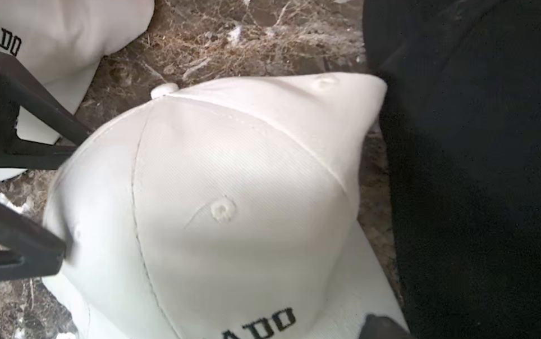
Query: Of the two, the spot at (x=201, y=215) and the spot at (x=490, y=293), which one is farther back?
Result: spot at (x=490, y=293)
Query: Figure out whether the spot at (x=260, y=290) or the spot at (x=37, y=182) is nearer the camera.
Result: spot at (x=260, y=290)
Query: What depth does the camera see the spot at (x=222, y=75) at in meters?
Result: 0.256
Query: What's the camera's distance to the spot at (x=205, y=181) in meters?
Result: 0.137
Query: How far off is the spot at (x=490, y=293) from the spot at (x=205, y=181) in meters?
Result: 0.127
